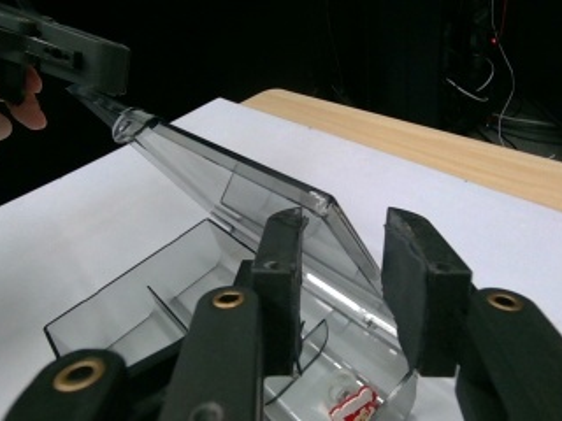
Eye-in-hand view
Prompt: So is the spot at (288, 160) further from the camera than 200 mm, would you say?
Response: Yes.

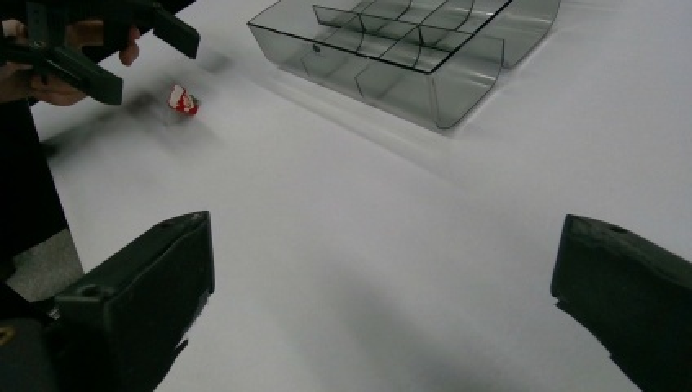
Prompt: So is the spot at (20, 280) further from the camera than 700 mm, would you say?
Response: Yes.

